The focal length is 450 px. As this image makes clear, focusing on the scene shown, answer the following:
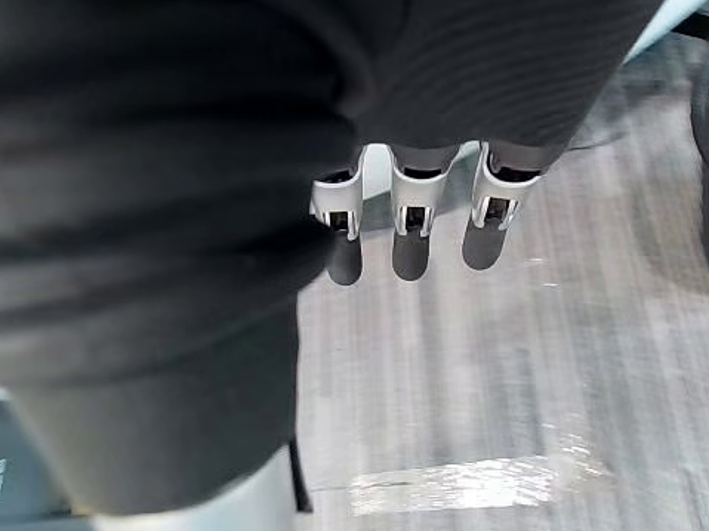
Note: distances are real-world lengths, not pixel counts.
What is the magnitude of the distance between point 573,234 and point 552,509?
34.6 cm

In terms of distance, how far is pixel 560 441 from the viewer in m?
0.512

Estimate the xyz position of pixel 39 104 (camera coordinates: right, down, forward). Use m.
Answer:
(-0.028, -0.014, 0.043)

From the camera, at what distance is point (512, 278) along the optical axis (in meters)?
0.609

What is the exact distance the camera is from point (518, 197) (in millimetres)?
133

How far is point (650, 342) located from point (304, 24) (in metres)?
0.575

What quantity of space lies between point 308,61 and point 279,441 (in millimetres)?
56

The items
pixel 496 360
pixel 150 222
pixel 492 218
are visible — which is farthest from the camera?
pixel 496 360

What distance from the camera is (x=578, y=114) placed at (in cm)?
8.0

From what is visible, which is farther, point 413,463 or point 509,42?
point 413,463

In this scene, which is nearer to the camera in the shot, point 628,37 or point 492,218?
point 628,37

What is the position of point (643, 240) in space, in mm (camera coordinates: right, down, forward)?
(355, -31, 532)

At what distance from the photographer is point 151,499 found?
2.39 inches

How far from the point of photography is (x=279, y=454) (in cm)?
7.2

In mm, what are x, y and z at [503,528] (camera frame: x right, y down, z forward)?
(183, 324, 516)

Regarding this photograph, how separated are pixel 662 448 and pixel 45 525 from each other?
3.254ft

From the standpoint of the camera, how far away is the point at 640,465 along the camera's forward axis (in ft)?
1.512

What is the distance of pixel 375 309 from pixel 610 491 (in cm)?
40.1

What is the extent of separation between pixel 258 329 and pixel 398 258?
0.117 metres

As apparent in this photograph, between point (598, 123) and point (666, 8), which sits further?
point (598, 123)

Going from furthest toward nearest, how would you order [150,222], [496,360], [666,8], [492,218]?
[496,360] > [666,8] > [492,218] > [150,222]

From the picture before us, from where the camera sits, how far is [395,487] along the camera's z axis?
60.6 centimetres

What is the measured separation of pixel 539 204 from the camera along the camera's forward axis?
0.622 meters
